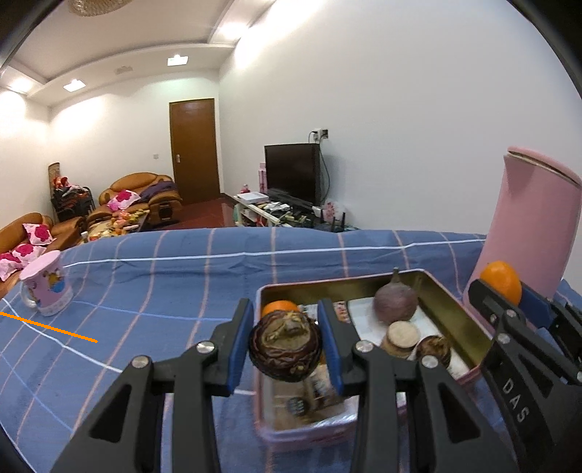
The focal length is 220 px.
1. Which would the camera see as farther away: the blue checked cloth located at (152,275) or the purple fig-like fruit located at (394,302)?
the blue checked cloth
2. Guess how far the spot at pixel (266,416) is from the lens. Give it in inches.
5.3 in
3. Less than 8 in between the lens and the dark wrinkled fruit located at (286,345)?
yes
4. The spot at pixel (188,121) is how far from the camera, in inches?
134.8 in
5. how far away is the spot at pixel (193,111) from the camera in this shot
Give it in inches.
133.1 in
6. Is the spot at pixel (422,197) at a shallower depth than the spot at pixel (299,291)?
no
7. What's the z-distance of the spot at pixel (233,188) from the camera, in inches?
143.7 in
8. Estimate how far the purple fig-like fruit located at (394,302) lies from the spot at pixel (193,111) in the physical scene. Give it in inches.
178.9 in
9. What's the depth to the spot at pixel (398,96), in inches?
34.0 in
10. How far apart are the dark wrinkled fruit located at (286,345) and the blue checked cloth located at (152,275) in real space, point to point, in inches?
10.5 in
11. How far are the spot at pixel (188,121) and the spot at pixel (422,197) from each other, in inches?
161.9 in
